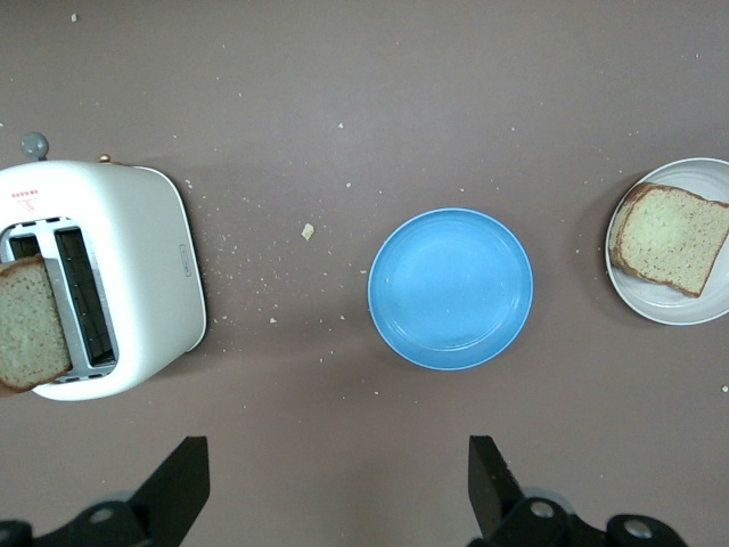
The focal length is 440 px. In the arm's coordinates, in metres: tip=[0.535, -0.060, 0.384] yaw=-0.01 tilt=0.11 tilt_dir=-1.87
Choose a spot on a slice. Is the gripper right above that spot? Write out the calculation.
Slice: pixel (34, 352)
Spot straight below the gripper: (368, 271)
Gap right in the image ≈ -0.284 m
Gap up in the image ≈ -0.036 m
Image right, in the arm's axes = (cos(yaw), sin(yaw)) = (cos(-0.01), sin(-0.01)) = (1.000, -0.010)
Image up, in the arm's axes = (-sin(yaw), cos(yaw)) = (0.010, 1.000)
Move = gap right × image right + gap up × image up = -0.284 × (1.000, -0.010) + (-0.036) × (0.010, 1.000) = (-0.284, -0.033) m
Target = tip + move = (0.535, -0.060) + (-0.284, -0.033) = (0.251, -0.093) m
Distance to move = √((-0.284)² + (-0.033)²) = 0.286 m
Lined up (within 0.02 m)? 0.286 ≥ 0.02, so no
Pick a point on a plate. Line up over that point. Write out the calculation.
Plate: pixel (451, 284)
Spot straight below the gripper: (368, 271)
Gap right in the image ≈ 0.101 m
Gap up in the image ≈ -0.021 m
Image right, in the arm's axes = (cos(yaw), sin(yaw)) = (cos(-0.01), sin(-0.01)) = (1.000, -0.010)
Image up, in the arm's axes = (-sin(yaw), cos(yaw)) = (0.010, 1.000)
Move = gap right × image right + gap up × image up = 0.101 × (1.000, -0.010) + (-0.021) × (0.010, 1.000) = (0.101, -0.022) m
Target = tip + move = (0.535, -0.060) + (0.101, -0.022) = (0.636, -0.082) m
Distance to move = √(0.101² + (-0.022)²) = 0.103 m
Lined up before moving (within 0.02 m)? 0.103 ≥ 0.02, so no
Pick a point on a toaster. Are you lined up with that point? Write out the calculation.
Toaster: pixel (107, 227)
Spot straight below the gripper: (368, 271)
Gap right in the image ≈ -0.226 m
Gap up in the image ≈ 0.068 m
Image right, in the arm's axes = (cos(yaw), sin(yaw)) = (cos(-0.01), sin(-0.01)) = (1.000, -0.010)
Image up, in the arm's axes = (-sin(yaw), cos(yaw)) = (0.010, 1.000)
Move = gap right × image right + gap up × image up = -0.226 × (1.000, -0.010) + 0.068 × (0.010, 1.000) = (-0.225, 0.070) m
Target = tip + move = (0.535, -0.060) + (-0.225, 0.070) = (0.310, 0.010) m
Distance to move = √((-0.225)² + 0.070²) = 0.236 m
Lined up (within 0.02 m)? 0.236 ≥ 0.02, so no
